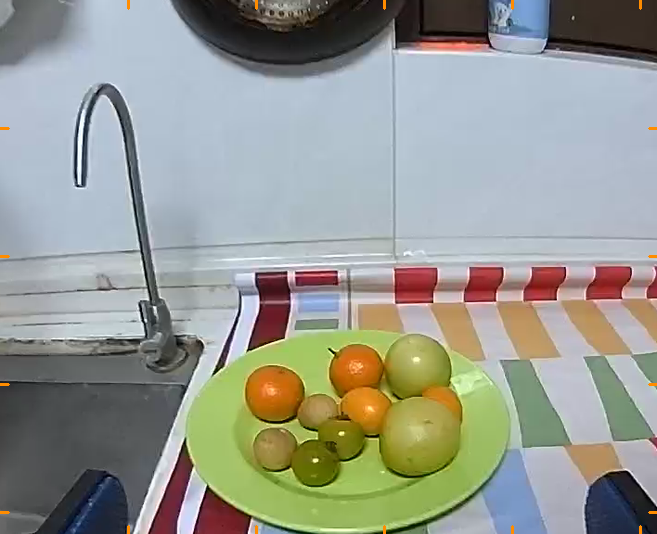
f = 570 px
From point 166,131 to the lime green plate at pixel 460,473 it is 40.5 cm.
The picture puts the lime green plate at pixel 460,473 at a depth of 32.2 cm.
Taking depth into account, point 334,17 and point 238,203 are 20.4 cm apart.
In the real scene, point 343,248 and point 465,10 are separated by 28.0 cm, point to point.
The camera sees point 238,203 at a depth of 55.5 cm.
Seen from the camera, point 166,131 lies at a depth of 52.8 cm.
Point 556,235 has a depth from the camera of 55.7 cm.
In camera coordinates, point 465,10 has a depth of 53.6 cm.
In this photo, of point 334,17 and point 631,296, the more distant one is point 631,296.
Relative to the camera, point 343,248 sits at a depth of 57.0 cm.
